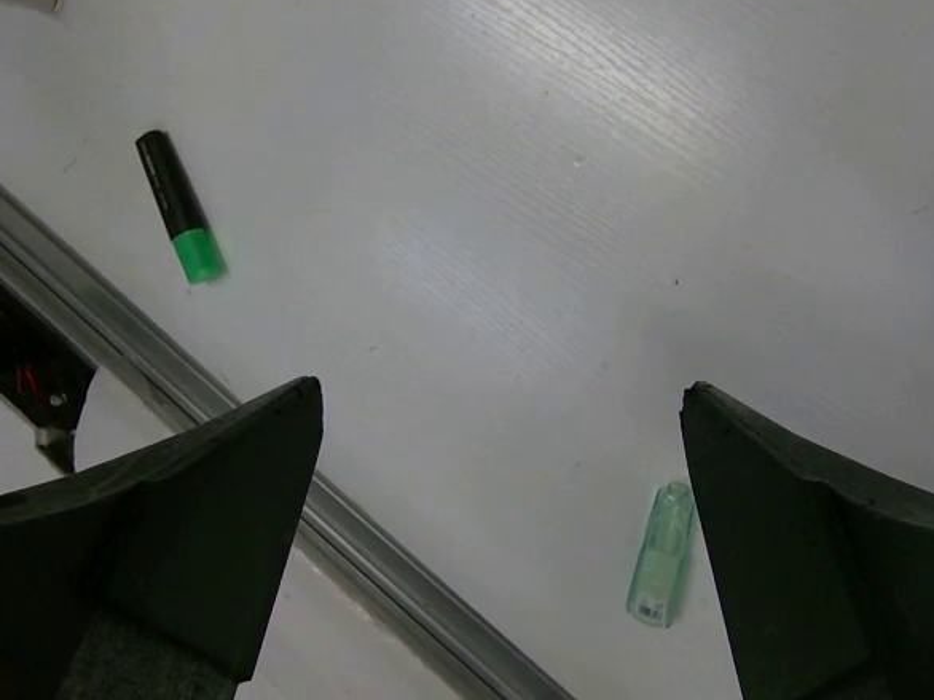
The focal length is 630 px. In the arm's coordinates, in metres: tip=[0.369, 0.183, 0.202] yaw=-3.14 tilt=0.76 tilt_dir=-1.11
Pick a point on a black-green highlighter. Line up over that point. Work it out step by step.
Black-green highlighter: pixel (182, 214)
Where the gripper would land: (655, 283)
Offset right in the picture ≈ -0.316 m
Offset up in the picture ≈ 0.028 m
Picture right, in the arm's axes = (cos(yaw), sin(yaw)) = (cos(-3.14), sin(-3.14)) = (-1.000, -0.002)
Picture up, in the arm's axes = (-sin(yaw), cos(yaw)) = (0.002, -1.000)
Move = offset right × picture right + offset up × picture up = -0.316 × (-1.000, -0.002) + 0.028 × (0.002, -1.000) = (0.316, -0.027) m
New position = tip + move = (0.369, 0.183) + (0.316, -0.027) = (0.685, 0.156) m
Length of the move = √(0.316² + (-0.027)²) = 0.317 m
Lined up before the move (within 0.02 m)? 0.317 ≥ 0.02, so no
